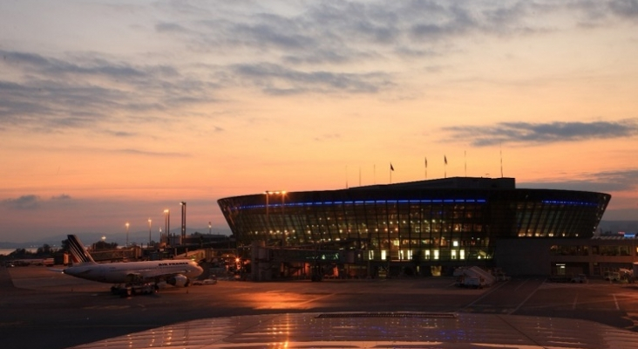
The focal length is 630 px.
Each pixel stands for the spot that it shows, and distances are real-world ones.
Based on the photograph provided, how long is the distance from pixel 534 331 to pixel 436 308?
43119 mm

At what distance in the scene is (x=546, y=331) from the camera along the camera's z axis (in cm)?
1816

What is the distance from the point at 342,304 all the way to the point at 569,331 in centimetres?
4710

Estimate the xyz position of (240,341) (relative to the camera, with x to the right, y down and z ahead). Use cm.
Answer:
(-202, 432, 1623)

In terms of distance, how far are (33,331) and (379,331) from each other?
121ft

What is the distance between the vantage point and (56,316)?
55.9 m

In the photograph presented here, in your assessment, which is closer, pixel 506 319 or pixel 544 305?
pixel 506 319

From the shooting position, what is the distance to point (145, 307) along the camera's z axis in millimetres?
64000

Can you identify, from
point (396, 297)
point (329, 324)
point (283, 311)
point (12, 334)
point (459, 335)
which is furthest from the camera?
point (396, 297)

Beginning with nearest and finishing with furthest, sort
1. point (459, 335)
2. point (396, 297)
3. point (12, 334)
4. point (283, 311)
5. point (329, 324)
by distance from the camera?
point (459, 335) → point (329, 324) → point (12, 334) → point (283, 311) → point (396, 297)

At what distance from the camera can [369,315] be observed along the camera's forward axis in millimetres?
23469

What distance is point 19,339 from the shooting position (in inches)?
1622

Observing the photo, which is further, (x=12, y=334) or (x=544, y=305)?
(x=544, y=305)

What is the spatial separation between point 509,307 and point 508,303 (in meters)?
5.50

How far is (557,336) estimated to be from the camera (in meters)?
16.7

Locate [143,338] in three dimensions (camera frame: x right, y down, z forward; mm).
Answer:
(-4983, 4661, 17797)

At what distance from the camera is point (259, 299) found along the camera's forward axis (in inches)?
2832

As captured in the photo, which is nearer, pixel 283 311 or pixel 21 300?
pixel 283 311

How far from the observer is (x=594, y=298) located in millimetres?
72750

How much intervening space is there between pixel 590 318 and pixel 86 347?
153ft

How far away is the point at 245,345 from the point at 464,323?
7929 millimetres

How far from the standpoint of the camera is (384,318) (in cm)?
2152

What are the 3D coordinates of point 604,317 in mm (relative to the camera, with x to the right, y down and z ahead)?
(24288, 12125, 53375)
